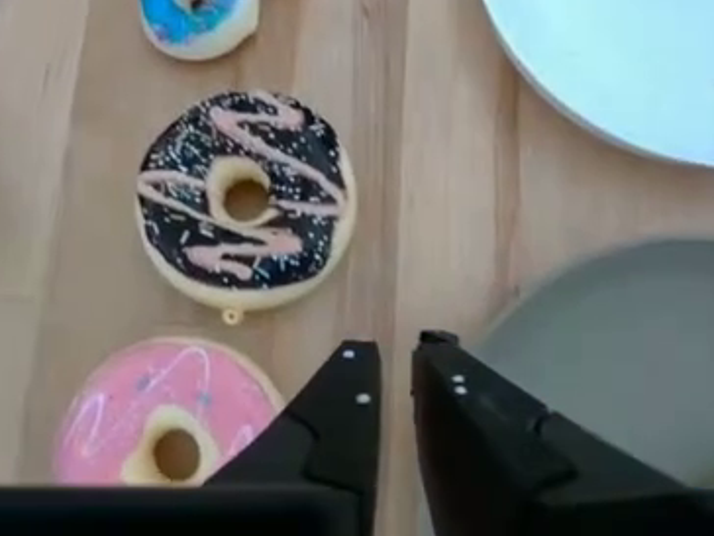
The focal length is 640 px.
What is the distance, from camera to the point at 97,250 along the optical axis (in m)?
0.249

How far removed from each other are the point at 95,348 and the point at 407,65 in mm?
170

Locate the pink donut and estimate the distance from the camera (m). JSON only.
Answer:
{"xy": [163, 430], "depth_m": 0.212}

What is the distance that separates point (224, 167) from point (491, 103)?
113 millimetres

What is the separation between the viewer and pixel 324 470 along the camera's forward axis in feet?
0.202

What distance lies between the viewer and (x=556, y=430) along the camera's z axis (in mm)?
72

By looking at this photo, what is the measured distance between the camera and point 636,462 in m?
0.066

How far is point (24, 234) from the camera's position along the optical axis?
0.250 meters

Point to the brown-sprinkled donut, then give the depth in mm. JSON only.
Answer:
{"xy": [242, 195], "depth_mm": 240}

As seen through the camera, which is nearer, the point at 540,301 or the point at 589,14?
the point at 540,301

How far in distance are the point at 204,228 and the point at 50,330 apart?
0.079 metres

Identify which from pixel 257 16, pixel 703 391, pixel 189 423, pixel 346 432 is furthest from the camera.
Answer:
pixel 257 16

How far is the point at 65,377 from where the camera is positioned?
239 mm

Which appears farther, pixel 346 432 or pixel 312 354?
pixel 312 354

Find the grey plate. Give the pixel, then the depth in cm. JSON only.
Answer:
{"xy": [683, 352], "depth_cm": 23.6}

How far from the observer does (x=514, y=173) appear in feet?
0.839

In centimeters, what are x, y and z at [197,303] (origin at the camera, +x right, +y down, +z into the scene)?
(-6.2, 1.4, 24.5)

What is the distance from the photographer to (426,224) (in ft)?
0.826

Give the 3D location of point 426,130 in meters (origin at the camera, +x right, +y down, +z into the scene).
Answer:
(0.028, -0.056, 0.259)

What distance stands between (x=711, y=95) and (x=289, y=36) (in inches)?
6.86
